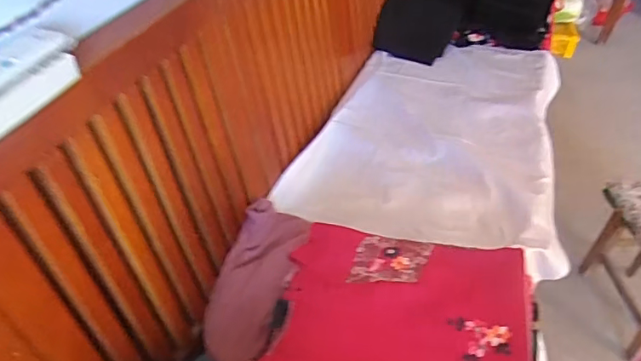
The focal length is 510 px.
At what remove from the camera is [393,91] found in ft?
4.27

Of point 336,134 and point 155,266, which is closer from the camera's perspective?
point 155,266

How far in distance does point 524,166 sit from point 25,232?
937 millimetres

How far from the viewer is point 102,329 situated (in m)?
0.64

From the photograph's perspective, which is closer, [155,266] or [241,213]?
[155,266]

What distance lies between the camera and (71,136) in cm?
54.6

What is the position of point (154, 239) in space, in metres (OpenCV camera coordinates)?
(-0.229, 0.081, 0.705)

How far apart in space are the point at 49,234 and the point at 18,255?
4.5 cm

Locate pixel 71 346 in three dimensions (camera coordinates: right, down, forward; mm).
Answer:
(-280, 186, 583)

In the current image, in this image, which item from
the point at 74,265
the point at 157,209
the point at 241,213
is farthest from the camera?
the point at 241,213

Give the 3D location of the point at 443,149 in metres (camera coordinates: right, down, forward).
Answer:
(0.277, -0.071, 1.130)

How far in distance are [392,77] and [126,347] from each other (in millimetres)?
968

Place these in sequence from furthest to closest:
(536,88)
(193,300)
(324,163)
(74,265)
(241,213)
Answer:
(536,88), (324,163), (241,213), (193,300), (74,265)

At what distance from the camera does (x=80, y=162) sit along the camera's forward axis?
56.7 centimetres

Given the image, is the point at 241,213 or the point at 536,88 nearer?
the point at 241,213

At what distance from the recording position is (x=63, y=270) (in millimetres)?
569

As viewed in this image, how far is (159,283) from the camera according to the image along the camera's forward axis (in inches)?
28.62

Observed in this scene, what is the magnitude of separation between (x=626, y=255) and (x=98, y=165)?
135.9cm

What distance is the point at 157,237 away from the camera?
712 millimetres

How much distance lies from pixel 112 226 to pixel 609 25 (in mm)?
2333

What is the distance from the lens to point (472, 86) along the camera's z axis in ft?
4.27

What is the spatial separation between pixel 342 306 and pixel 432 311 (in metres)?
0.11

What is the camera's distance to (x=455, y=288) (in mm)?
637
